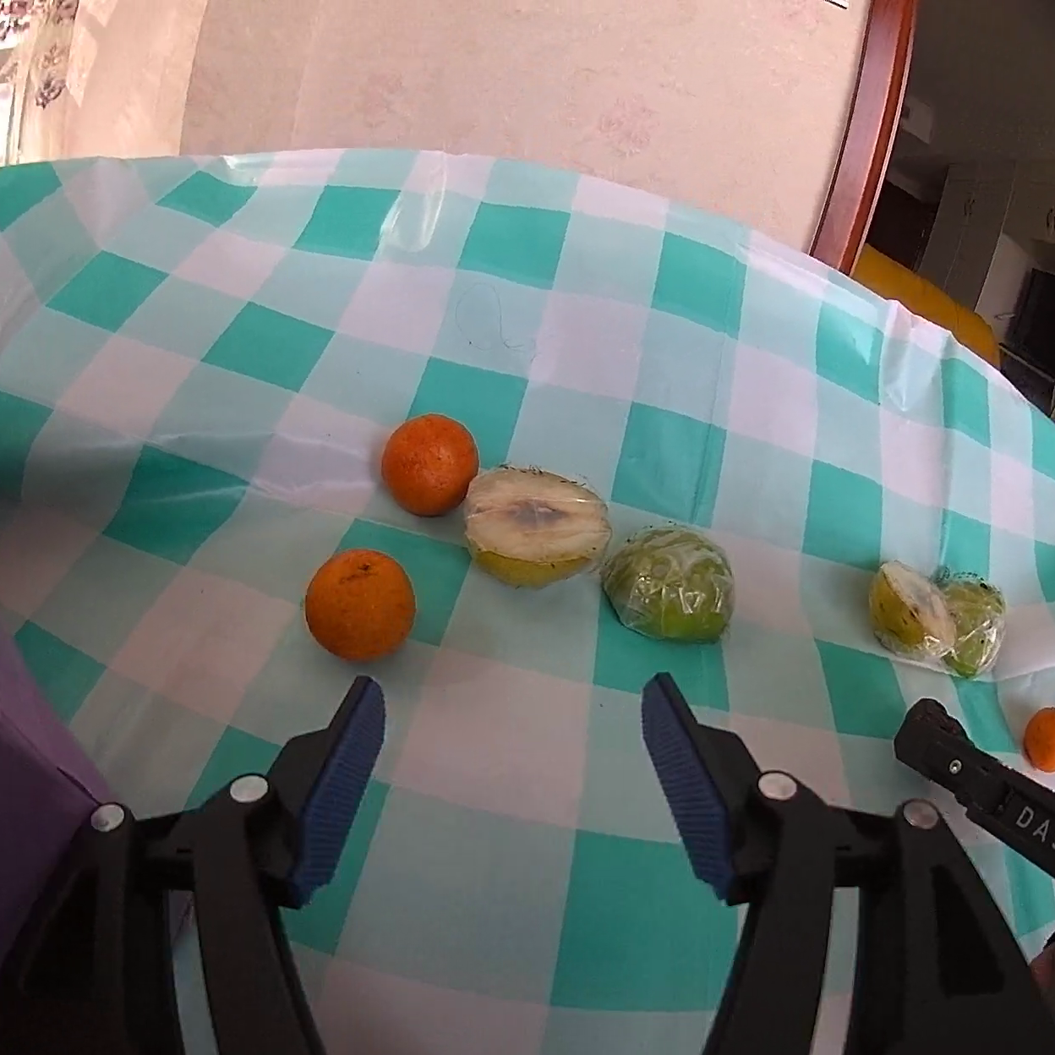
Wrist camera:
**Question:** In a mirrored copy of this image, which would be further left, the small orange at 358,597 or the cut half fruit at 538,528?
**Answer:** The cut half fruit.

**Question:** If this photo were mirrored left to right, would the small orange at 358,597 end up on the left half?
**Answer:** No.

